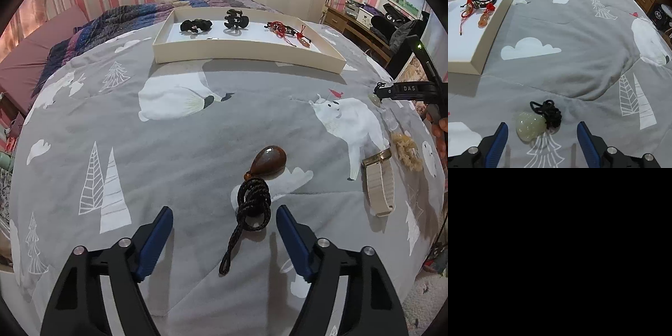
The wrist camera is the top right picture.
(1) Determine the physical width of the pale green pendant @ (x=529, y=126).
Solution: Roughly 3.4 centimeters.
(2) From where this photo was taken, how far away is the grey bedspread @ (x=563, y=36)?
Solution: About 19.1 centimeters.
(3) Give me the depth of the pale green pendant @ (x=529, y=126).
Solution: I'd estimate 14.3 centimeters.
